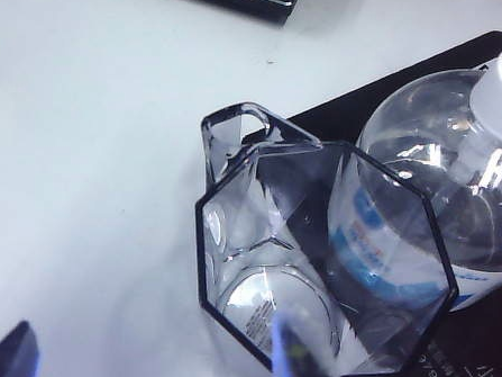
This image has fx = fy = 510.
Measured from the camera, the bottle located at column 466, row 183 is 185 mm away.
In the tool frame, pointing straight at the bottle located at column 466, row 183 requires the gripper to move down.
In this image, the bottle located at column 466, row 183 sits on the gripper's right.
